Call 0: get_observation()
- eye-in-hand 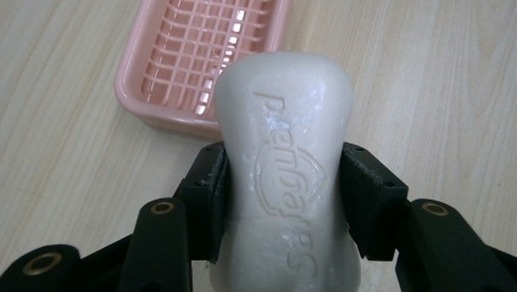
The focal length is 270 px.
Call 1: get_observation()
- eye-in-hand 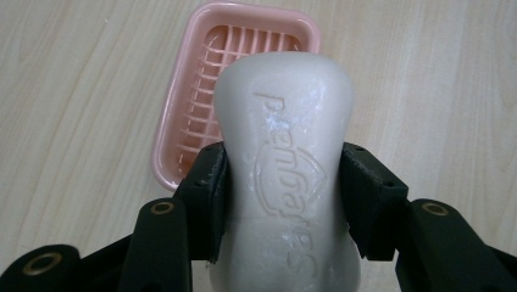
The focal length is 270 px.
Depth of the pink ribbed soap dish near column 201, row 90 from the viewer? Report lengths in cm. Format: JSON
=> {"result_cm": 17.0}
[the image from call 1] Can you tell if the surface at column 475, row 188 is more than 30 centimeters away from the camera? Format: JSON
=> {"result": false}
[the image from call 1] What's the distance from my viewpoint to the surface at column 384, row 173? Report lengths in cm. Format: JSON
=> {"result_cm": 7.3}
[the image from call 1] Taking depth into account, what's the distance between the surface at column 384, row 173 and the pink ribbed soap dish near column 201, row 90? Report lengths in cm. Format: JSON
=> {"result_cm": 12.8}
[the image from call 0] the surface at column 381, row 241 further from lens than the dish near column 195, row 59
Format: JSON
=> {"result": false}
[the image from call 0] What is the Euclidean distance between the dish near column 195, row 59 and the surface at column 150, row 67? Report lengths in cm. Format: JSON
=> {"result_cm": 2.7}
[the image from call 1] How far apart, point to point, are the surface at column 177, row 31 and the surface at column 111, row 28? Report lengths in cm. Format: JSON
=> {"result_cm": 5.1}
